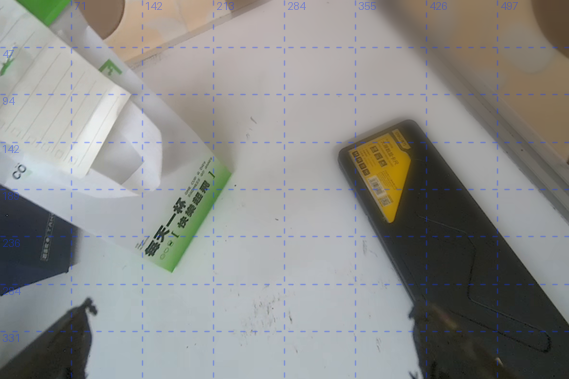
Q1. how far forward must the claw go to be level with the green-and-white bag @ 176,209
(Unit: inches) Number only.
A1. 7.9

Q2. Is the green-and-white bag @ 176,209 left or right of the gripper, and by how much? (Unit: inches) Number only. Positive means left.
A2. +2.8

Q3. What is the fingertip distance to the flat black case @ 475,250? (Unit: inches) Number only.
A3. 10.5

